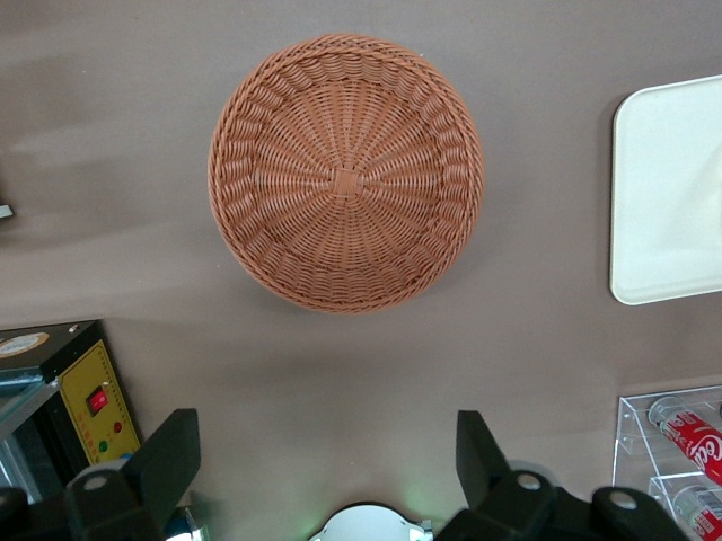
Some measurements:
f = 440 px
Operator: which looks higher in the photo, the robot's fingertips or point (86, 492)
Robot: In the photo, the robot's fingertips appear higher than point (86, 492).
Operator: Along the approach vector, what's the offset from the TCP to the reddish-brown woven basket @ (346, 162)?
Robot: Roughly 35.8 cm.
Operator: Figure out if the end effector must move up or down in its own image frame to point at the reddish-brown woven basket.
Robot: In the picture, up.
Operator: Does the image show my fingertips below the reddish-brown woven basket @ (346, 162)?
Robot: Yes.
